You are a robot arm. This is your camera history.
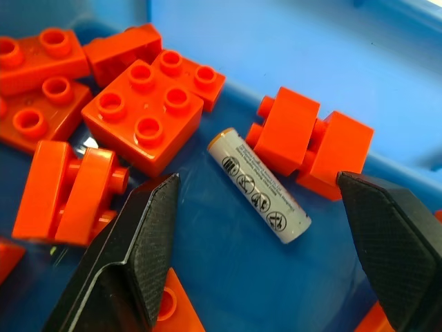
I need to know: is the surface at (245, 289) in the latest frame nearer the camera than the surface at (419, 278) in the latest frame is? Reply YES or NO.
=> NO
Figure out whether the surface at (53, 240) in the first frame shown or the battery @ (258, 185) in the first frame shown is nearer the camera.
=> the surface at (53, 240) in the first frame shown
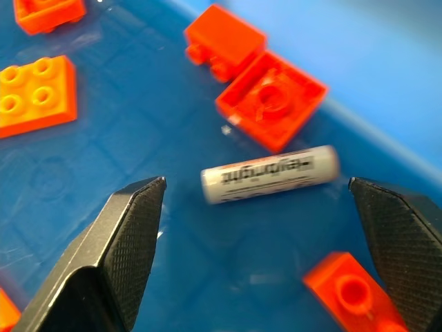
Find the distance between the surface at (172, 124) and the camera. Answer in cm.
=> 12 cm
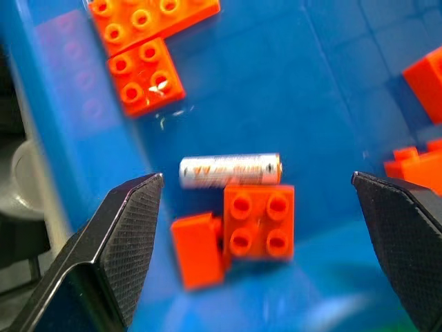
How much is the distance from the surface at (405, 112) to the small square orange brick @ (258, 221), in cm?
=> 9 cm
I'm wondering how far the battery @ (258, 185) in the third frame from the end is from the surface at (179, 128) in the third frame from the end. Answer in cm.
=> 4 cm
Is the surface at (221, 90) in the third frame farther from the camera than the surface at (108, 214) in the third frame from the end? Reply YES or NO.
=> YES
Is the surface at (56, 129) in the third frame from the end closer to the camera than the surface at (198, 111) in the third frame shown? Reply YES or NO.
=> YES
